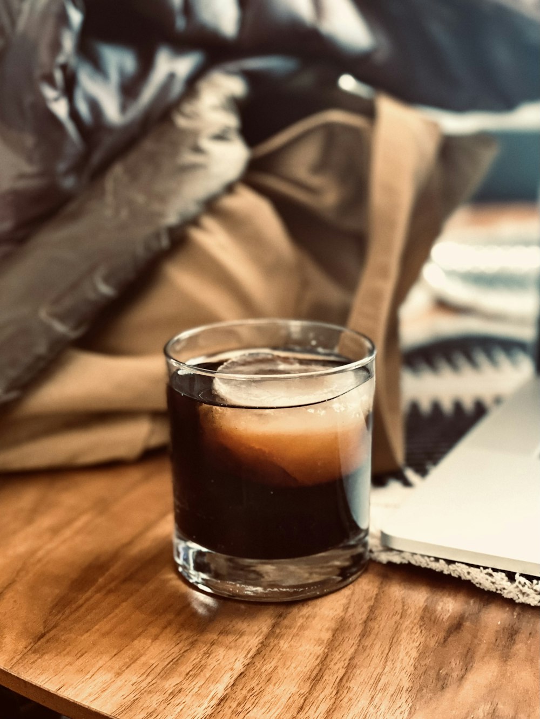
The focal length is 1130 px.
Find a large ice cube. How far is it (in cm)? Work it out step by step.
Position in the image: (288, 426)
Edge pixels: (202, 413), (367, 429)
Apparent size = √((367 − 202)² + (429 − 413)²) = 166 px
Actual size ≈ 6.4 cm
Distance = focal length × actual size ÷ apparent size = 1130 × 6.4 ÷ 166 = 43.6 cm
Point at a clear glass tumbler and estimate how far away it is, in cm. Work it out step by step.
Position in the image: (271, 457)
Edge pixels: (271, 319), (271, 600)
Apparent size = 600 − 319 = 281 px
Actual size ≈ 11.0 cm
Distance = focal length × actual size ÷ apparent size = 1130 × 11.0 ÷ 281 = 44.2 cm
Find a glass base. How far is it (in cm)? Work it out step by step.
Position in the image: (271, 572)
Edge pixels: (181, 572), (362, 571)
Apparent size = √((362 − 181)² + (572 − 571)²) = 181 px
Actual size ≈ 7.1 cm
Distance = focal length × actual size ÷ apparent size = 1130 × 7.1 ÷ 181 = 44.3 cm
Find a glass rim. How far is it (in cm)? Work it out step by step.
Position in the image: (260, 376)
Edge pixels: (163, 349), (375, 350)
Apparent size = √((375 − 163)² + (350 − 349)²) = 212 px
Actual size ≈ 8.4 cm
Distance = focal length × actual size ÷ apparent size = 1130 × 8.4 ÷ 212 = 44.8 cm
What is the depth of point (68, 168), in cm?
54.4
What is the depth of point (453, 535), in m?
0.448
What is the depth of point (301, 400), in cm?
43.1
